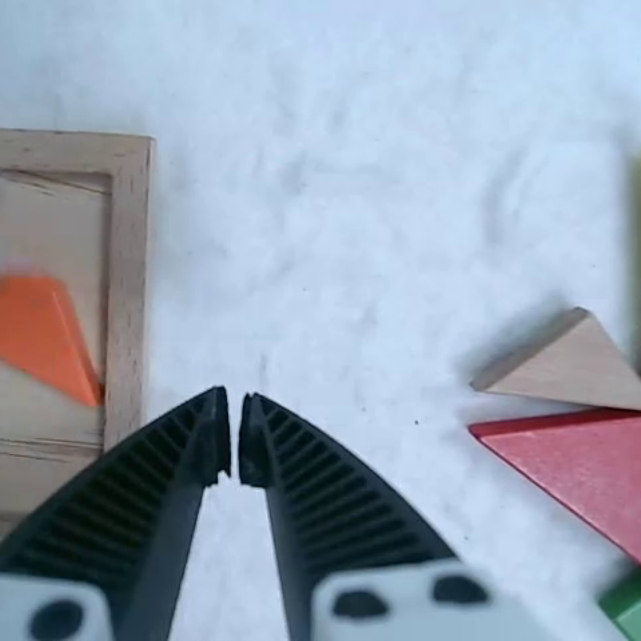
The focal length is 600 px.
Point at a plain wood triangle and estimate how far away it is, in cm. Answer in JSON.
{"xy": [564, 369], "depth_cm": 15.1}
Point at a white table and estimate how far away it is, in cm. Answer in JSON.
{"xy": [353, 202], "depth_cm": 15.5}
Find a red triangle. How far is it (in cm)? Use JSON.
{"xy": [606, 466], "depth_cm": 15.6}
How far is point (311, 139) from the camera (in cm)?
15.3
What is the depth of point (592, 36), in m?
0.144
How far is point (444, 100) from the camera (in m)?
0.149
